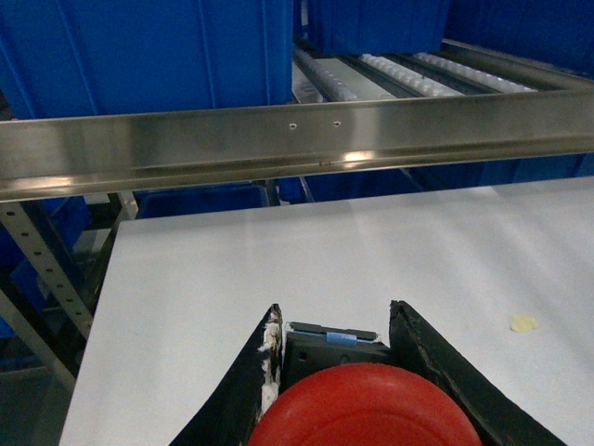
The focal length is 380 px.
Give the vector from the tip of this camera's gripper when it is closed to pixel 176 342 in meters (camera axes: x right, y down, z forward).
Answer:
(-0.150, 0.102, 0.318)

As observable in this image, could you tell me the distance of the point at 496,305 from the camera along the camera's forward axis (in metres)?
0.465

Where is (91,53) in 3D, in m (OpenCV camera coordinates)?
(-0.209, -0.173, 0.371)

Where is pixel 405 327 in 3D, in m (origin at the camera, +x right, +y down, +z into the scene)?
(0.022, 0.022, 0.085)

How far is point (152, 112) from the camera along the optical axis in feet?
1.325

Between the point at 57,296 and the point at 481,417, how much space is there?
88.9 centimetres

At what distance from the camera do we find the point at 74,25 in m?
0.355

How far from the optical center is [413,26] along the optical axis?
908 millimetres

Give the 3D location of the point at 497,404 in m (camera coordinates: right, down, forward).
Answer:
(0.033, 0.030, 0.065)

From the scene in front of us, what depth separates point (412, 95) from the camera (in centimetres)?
64.6

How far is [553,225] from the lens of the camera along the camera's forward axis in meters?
0.584

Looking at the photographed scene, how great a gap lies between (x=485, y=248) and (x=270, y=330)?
0.528 meters

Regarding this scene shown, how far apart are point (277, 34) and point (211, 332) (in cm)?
33.8

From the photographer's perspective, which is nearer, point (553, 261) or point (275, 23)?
point (275, 23)

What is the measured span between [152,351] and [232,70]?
0.318 m

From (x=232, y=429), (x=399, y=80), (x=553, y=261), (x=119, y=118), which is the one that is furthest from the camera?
(x=399, y=80)

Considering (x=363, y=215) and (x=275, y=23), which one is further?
(x=363, y=215)

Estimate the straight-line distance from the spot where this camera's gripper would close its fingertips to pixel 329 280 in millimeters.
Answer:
390

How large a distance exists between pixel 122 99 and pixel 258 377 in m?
0.418

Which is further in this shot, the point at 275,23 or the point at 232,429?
the point at 275,23

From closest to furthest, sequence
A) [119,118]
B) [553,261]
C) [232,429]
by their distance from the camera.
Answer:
1. [232,429]
2. [119,118]
3. [553,261]

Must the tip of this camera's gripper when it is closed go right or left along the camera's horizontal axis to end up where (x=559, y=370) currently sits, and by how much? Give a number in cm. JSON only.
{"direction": "right", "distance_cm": 26.4}

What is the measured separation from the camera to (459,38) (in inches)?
38.42

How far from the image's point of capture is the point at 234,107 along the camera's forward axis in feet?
1.450

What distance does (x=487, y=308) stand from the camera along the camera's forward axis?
46.1 cm

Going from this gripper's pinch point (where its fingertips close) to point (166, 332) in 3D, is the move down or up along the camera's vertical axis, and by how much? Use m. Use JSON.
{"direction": "down", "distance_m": 0.093}

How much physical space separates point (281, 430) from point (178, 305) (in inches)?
16.24
